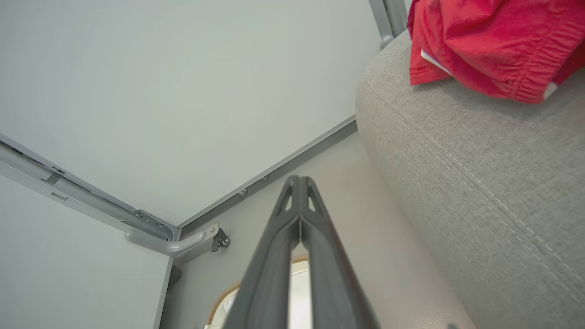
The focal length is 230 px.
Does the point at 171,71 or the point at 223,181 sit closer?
the point at 171,71

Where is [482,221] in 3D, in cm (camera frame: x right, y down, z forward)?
(14.3, 4.3, 16.4)

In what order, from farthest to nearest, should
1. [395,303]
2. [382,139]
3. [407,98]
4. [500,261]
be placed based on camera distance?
1. [395,303]
2. [382,139]
3. [407,98]
4. [500,261]

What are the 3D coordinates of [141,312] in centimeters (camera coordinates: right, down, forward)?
(-41.4, 40.9, 59.6)

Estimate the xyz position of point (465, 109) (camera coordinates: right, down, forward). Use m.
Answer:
(0.153, -0.048, 0.193)

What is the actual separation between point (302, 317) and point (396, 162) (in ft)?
1.17

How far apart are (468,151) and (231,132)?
588 mm

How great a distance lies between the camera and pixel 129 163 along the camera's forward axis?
26.33 inches

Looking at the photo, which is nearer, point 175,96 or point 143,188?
point 175,96

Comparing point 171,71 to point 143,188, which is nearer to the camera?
point 171,71

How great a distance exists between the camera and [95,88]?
1.721ft

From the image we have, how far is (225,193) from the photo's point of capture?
807mm

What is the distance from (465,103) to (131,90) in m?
0.67

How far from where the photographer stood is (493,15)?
14.8cm

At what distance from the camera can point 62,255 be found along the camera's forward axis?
1.682 ft

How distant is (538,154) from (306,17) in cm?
51.9

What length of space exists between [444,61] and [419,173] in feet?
0.34

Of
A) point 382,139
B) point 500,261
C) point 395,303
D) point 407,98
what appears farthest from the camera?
point 395,303

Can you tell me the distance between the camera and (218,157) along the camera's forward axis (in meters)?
0.71

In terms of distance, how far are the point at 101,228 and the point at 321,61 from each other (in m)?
0.77

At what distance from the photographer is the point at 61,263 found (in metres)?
0.50

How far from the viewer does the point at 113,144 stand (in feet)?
2.04

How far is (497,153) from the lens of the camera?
162 mm
